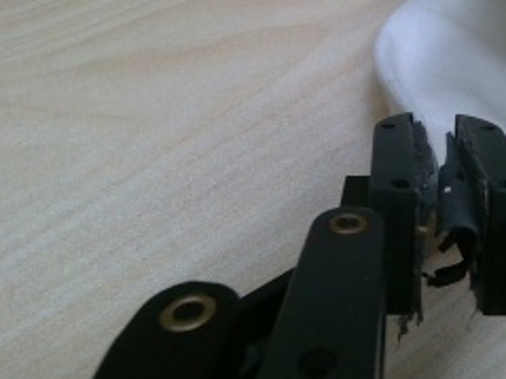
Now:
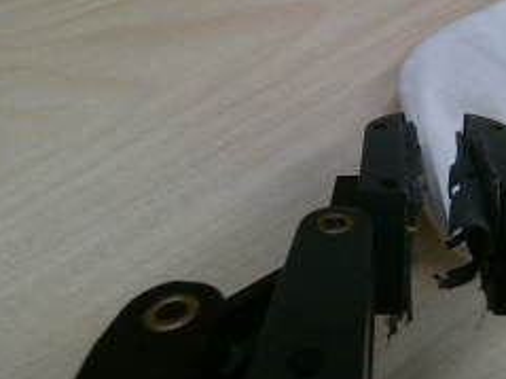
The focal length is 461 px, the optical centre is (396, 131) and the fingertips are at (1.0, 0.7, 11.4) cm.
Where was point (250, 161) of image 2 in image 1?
[244, 202]
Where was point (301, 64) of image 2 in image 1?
[301, 92]
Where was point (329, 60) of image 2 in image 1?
[331, 86]
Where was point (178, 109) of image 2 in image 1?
[170, 144]
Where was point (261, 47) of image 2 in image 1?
[259, 74]
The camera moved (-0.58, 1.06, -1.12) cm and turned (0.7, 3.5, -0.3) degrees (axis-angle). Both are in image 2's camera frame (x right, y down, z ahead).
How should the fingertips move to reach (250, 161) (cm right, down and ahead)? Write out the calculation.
In image 1: (244, 202)
Lens distortion: small
Without the rotation = (244, 202) rotated by (-0.7, -3.5, 0.3) degrees = (211, 209)
Shift in y = 209 - 161 = 48 px
Pixels from centre = 209 - 131 = 78 px
Depth = (focal length × move down - pixels from centre × move ahead) / shift = (461 × 1.06 - 78 × (-1.12)) / 48 = (488.66 - (-87.36)) / 48 = 576.02 / 48 = 12.0 cm
Right of the camera = (x - centre x) × depth / focal length = (250 - 396) × 12.0 / 461 = -3.8 cm
Down from the camera = (y - centre y) × depth / focal length = (161 - 131) × 12.0 / 461 = 0.8 cm
From the fingertips = (right, down, depth) - fingertips = (-3.8, 0.8, 12.0) - (1.0, 0.7, 11.4) = (-4.8, 0.1, 0.6) cm
Between the fingers? maybe
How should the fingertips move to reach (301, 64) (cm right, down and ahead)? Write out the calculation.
In image 1: (301, 92)
Lens distortion: small
Without the rotation = (301, 92) rotated by (-0.7, -3.5, 0.3) degrees = (272, 97)
Shift in y = 97 - 64 = 33 px
Pixels from centre = 97 - 131 = -34 px
Depth = (focal length × move down - pixels from centre × move ahead) / shift = (461 × 1.06 - (-34) × (-1.12)) / 33 = (488.66 - 38.08) / 33 = 450.58 / 33 = 13.7 cm
Right of the camera = (x - centre x) × depth / focal length = (301 - 396) × 13.7 / 461 = -2.8 cm
Down from the camera = (y - centre y) × depth / focal length = (64 - 131) × 13.7 / 461 = -2.0 cm
From the fingertips = (right, down, depth) - fingertips = (-2.8, -2.0, 13.7) - (1.0, 0.7, 11.4) = (-3.8, -2.7, 2.3) cm
Between the fingers? no
